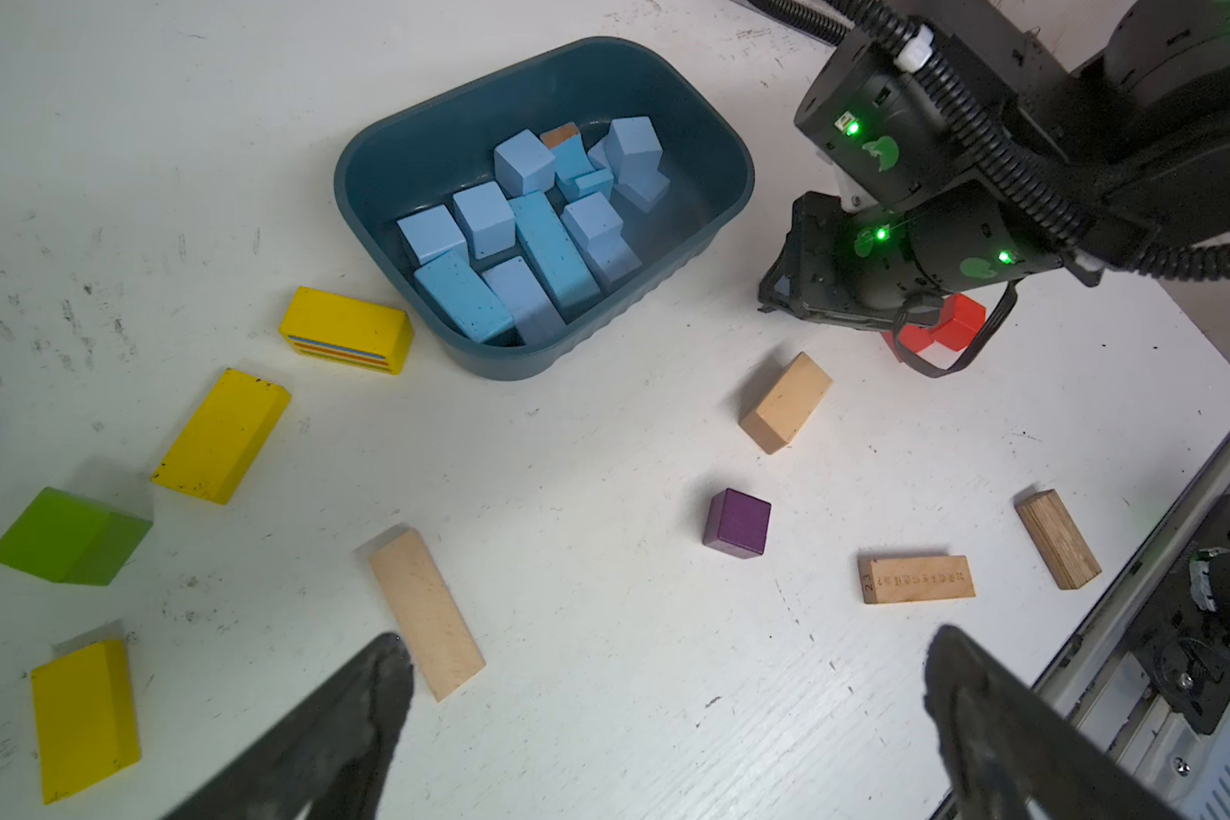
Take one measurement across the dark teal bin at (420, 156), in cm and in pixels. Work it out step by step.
Actual size ≈ 17.3 cm
Edges: (469, 83), (634, 302)
Apparent size = √((634 − 469)² + (302 − 83)²) = 274 px
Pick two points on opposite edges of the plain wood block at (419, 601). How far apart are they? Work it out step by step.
Actual size ≈ 7.4 cm
Edges: (390, 542), (461, 684)
Apparent size = √((461 − 390)² + (684 − 542)²) = 159 px
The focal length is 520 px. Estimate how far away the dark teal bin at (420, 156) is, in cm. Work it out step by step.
Depth = focal length × actual size ÷ apparent size = 520 × 17.3 ÷ 274 = 32.8 cm
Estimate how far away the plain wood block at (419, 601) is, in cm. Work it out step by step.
Depth = focal length × actual size ÷ apparent size = 520 × 7.4 ÷ 159 = 24.2 cm
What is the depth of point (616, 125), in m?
0.376
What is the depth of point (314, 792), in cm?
7.1
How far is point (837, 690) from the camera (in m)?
0.309
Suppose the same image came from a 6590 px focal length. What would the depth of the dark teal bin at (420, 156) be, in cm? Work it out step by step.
Depth = focal length × actual size ÷ apparent size = 6590 × 17.3 ÷ 274 = 416.1 cm
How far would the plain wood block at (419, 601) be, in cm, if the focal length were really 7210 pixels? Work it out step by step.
Depth = focal length × actual size ÷ apparent size = 7210 × 7.4 ÷ 159 = 335.6 cm
